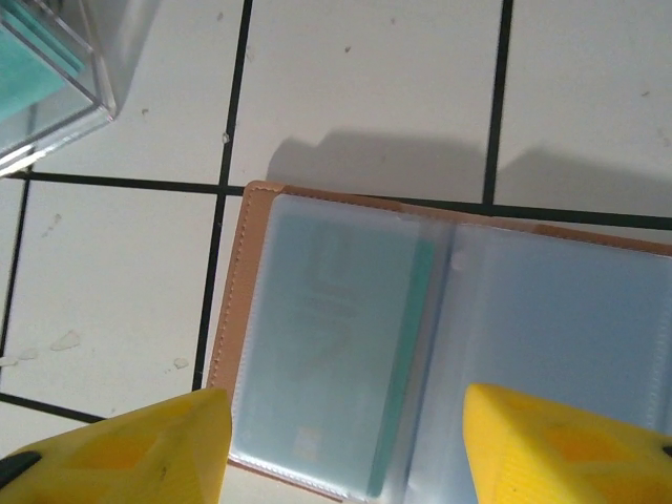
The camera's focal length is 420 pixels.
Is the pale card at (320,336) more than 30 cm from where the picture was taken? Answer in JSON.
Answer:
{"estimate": false}
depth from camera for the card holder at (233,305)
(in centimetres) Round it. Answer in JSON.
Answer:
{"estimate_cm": 15}
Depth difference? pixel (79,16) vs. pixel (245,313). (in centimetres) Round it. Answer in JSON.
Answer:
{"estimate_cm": 4}
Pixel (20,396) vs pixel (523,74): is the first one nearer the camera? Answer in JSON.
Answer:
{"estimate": false}
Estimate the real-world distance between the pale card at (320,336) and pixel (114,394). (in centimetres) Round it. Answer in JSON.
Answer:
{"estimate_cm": 10}
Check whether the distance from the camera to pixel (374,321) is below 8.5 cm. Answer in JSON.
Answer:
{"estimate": false}
